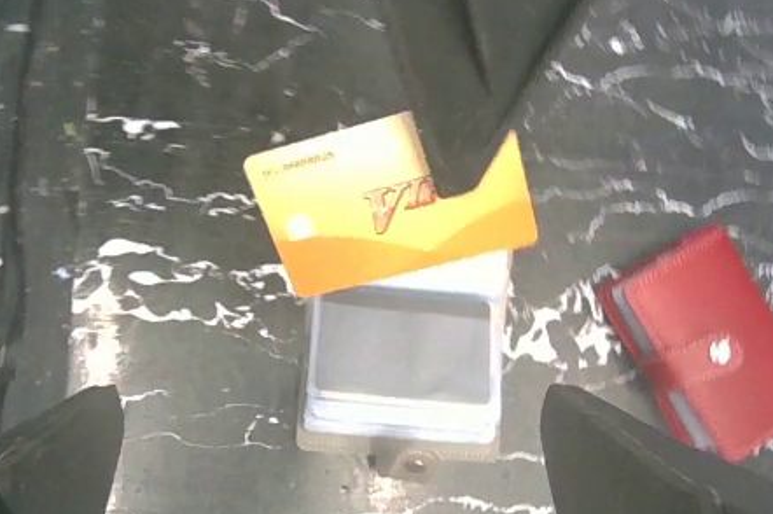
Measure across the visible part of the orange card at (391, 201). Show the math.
True span ≈ 5.1 cm
Endpoints: (373, 121), (408, 271)
Span in pixels = √((408 - 373)² + (271 - 121)²) = 154 px
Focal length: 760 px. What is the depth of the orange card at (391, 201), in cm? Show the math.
Distance = focal length × true span / span in pixels = 760 × 5.1 / 154 = 25.2 cm
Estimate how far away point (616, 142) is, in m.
0.417
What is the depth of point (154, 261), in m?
0.385
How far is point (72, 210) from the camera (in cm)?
38.6
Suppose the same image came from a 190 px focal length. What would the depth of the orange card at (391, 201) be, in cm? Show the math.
Distance = focal length × true span / span in pixels = 190 × 5.1 / 154 = 6.3 cm
